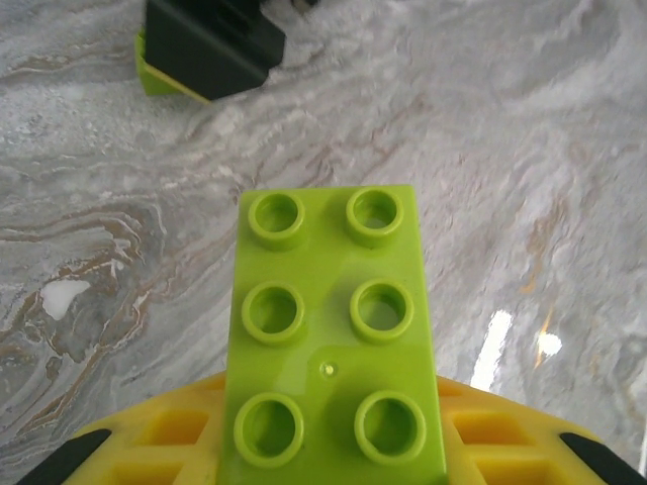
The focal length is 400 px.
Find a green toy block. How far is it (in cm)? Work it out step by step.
Position in the image: (331, 394)
Endpoints: (229, 335), (430, 335)
Apparent span = 430 − 229 = 201 px
True span ≈ 3.0 cm
Distance = focal length × true span / apparent span = 400 × 3.0 / 201 = 6.0 cm
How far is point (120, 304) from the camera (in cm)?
19.4
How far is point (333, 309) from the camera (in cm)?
6.2
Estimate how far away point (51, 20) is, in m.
0.257
